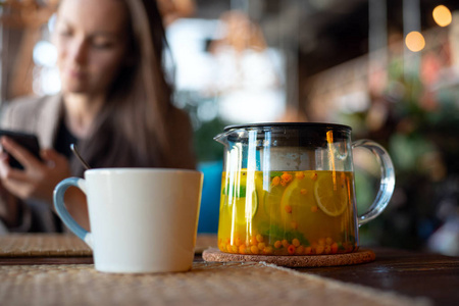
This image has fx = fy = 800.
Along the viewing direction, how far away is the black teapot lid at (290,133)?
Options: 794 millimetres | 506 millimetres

794 millimetres

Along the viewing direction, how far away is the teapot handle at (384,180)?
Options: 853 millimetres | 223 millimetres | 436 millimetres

853 millimetres

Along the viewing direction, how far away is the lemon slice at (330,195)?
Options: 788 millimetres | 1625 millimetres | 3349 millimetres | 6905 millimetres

788 millimetres

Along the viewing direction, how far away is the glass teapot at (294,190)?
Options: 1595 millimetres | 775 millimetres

775 millimetres

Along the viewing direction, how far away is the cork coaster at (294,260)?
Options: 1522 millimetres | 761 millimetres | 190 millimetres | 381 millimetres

761 millimetres

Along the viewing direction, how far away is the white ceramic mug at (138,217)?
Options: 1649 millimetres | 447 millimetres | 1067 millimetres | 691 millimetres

691 millimetres

